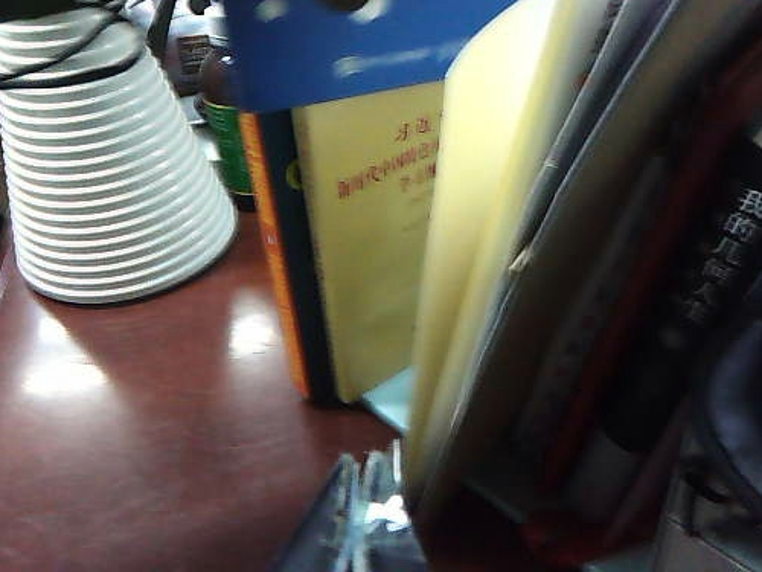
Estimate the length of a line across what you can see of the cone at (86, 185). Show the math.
Real size ≈ 15.0 cm
Edges: (13, 225), (193, 129)
Size in pixels = √((193 − 13)² + (225 − 129)²) = 204 px
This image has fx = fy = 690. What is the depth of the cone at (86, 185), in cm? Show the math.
Depth = focal length × real size / size in pixels = 690 × 15.0 / 204 = 50.7 cm
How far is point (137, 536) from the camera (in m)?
0.37
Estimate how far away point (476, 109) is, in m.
0.23
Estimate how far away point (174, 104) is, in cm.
53.4
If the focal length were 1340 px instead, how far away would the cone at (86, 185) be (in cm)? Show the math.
Depth = focal length × real size / size in pixels = 1340 × 15.0 / 204 = 98.5 cm
